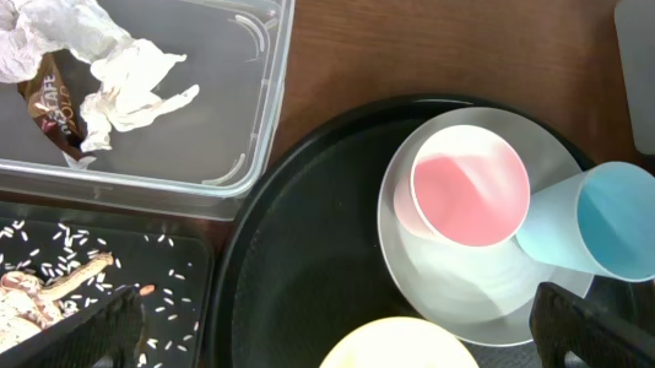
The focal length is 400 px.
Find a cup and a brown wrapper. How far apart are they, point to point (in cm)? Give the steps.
Cup: at (601, 225), depth ≈ 27.3 cm
Brown wrapper: at (44, 91), depth ≈ 27.2 cm
Difference in the image plane ≈ 39.6 cm
Depth difference = 27.3 - 27.2 = 0.1 cm
Distance = √(difference in the image plane² + depth difference²) = √(39.6² + 0.1²) = 39.6 cm
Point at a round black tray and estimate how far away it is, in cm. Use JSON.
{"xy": [304, 282], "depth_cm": 30.2}
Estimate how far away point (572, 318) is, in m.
0.080
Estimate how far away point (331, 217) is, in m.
0.315
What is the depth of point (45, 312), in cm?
26.7
